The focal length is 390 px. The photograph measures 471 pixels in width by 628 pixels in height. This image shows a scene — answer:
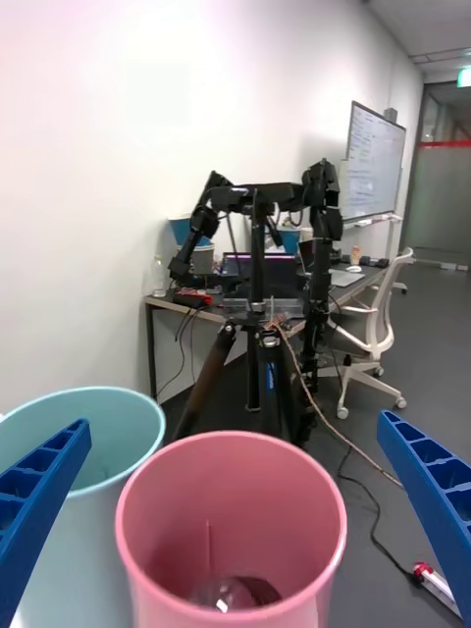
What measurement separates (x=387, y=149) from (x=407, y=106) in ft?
6.471

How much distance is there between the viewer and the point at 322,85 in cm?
301.0

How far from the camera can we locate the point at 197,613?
0.208 metres

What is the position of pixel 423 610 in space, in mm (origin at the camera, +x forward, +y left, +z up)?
(1214, -611, -936)

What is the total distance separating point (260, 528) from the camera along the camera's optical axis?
367 millimetres

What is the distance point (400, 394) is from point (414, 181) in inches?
195.79

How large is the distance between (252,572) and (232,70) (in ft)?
7.850

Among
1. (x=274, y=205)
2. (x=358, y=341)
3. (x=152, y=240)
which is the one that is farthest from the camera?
(x=358, y=341)

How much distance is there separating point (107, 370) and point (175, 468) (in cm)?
159.1

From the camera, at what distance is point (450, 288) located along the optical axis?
4.835 meters

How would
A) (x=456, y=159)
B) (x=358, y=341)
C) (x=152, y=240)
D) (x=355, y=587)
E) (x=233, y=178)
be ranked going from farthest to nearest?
(x=456, y=159) → (x=233, y=178) → (x=358, y=341) → (x=152, y=240) → (x=355, y=587)

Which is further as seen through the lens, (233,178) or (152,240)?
(233,178)

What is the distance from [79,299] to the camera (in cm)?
163.6

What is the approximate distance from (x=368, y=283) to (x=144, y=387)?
1.433 meters

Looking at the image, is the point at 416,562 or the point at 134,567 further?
the point at 416,562

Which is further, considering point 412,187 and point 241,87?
point 412,187

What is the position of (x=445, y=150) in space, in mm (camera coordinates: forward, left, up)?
(5734, -3225, 2511)

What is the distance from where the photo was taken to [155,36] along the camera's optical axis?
167.9 centimetres

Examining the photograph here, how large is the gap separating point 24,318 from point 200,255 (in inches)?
32.83

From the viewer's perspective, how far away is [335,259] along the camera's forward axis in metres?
2.707

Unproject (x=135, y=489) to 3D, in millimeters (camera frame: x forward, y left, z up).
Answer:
(299, 75, -134)

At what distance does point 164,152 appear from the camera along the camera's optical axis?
1851 millimetres

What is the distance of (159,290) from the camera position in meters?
1.963
